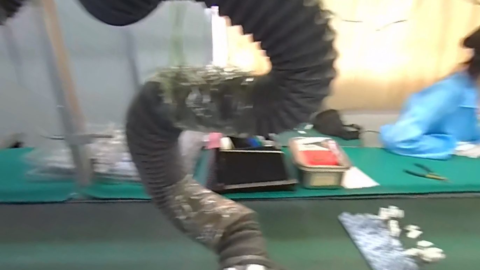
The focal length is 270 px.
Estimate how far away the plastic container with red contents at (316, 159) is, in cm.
91.2
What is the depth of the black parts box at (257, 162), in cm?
83.8
